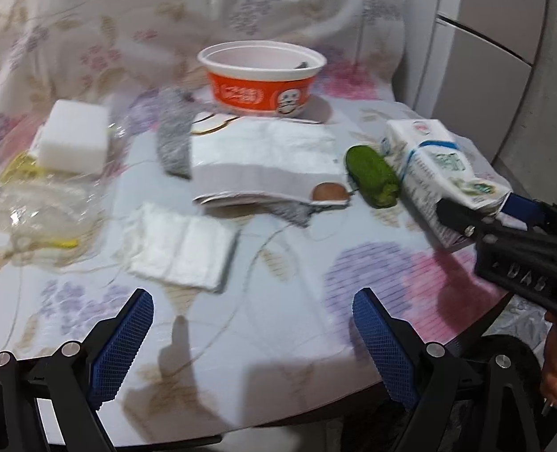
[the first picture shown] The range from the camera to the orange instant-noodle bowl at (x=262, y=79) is 23.6cm.
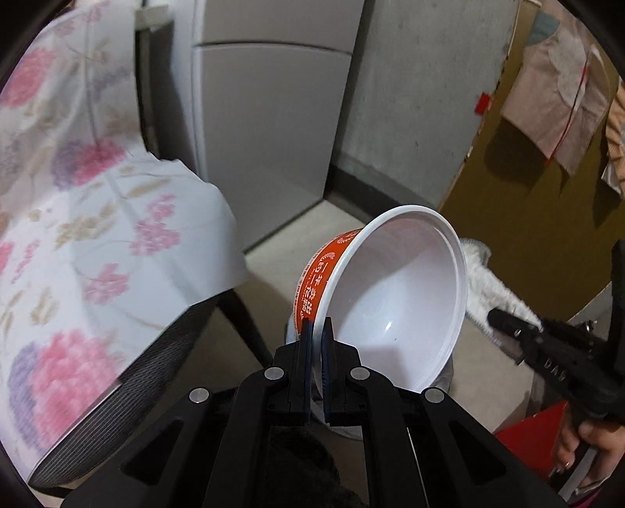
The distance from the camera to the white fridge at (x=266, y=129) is 49.7cm.
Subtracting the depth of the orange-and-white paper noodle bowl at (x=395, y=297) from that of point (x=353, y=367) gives -10.6cm.
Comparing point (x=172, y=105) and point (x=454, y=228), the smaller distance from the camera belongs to point (x=172, y=105).
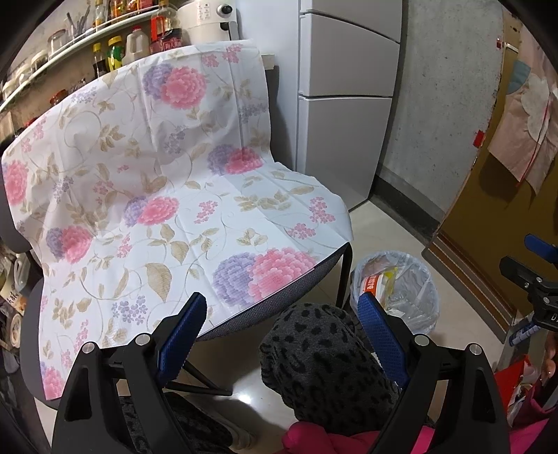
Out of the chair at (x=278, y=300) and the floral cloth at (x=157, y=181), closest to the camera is the chair.
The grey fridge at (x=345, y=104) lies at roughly 58.1cm from the camera.
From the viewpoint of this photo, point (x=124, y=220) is 40.6cm away.
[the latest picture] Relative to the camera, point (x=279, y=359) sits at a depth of 24.4cm.
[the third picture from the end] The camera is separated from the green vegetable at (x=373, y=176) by 20.2cm.
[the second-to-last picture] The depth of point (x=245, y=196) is 59.6cm.
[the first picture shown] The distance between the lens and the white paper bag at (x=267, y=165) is 19.6cm.
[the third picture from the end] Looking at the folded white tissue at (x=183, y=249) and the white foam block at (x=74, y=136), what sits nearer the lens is the folded white tissue.
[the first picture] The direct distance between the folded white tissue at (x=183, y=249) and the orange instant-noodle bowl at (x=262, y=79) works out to 18.1cm.
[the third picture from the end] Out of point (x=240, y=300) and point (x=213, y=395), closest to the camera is point (x=213, y=395).
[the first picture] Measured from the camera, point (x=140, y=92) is 29.6cm away.
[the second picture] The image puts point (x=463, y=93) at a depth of 46.7cm.
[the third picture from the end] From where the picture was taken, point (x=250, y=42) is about 30.7cm away.
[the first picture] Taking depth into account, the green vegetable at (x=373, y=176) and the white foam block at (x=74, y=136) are 25.9cm apart.
